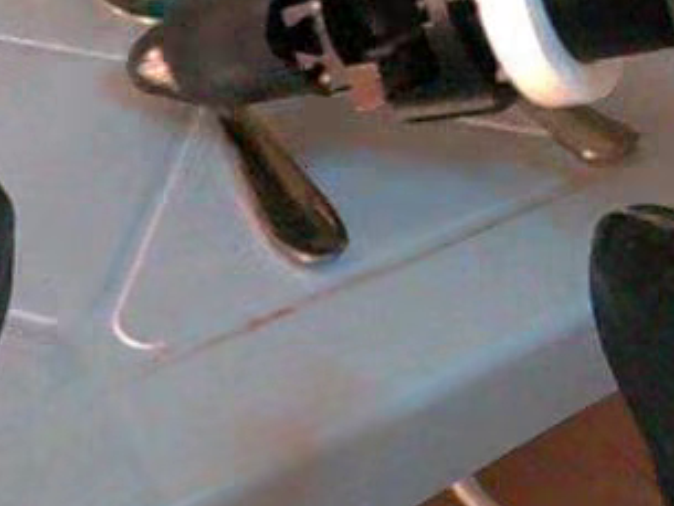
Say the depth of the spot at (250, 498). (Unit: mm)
159 mm.

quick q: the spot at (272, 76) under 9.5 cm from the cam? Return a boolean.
False

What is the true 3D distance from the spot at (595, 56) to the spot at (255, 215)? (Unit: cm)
8.3 cm.

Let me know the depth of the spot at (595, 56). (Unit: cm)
17.6 cm.

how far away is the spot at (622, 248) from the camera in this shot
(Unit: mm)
101 mm.

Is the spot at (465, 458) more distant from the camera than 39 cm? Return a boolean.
False

